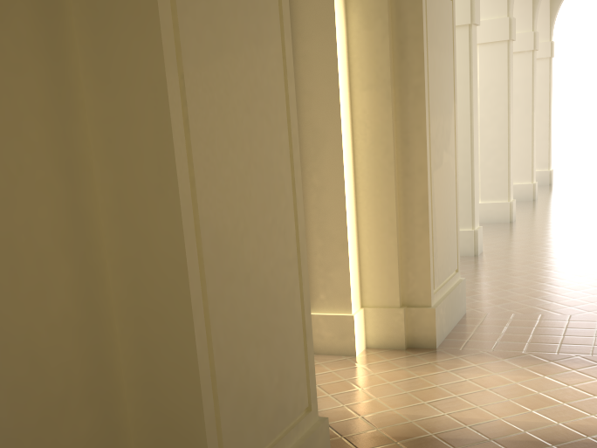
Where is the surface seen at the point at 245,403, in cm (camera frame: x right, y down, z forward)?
(-28, 95, 398)

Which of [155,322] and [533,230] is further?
[533,230]

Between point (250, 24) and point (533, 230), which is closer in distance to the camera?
point (250, 24)

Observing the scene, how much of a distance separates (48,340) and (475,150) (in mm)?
10309

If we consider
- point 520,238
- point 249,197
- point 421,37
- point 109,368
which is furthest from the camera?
point 520,238

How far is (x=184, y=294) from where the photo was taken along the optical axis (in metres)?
3.52

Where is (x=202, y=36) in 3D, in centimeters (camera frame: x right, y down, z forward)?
(-45, -86, 369)

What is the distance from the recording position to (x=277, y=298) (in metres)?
4.37

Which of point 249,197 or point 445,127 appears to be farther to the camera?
point 445,127

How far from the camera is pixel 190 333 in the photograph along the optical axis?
3537mm

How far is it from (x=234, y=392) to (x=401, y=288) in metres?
4.18

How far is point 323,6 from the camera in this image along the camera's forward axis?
289 inches

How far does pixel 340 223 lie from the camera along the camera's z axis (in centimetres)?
757

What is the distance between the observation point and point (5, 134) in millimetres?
3107

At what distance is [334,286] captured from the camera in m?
7.69

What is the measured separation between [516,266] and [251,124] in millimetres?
8312

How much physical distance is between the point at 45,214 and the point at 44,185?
12 cm

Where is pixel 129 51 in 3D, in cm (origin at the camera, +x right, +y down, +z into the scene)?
(-74, -74, 344)

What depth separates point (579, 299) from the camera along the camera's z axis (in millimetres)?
9342

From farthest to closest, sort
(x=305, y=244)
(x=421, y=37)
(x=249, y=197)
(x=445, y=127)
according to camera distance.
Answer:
(x=445, y=127), (x=421, y=37), (x=305, y=244), (x=249, y=197)

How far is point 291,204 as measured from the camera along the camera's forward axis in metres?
4.58

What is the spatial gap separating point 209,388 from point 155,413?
32cm

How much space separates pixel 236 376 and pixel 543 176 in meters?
20.8
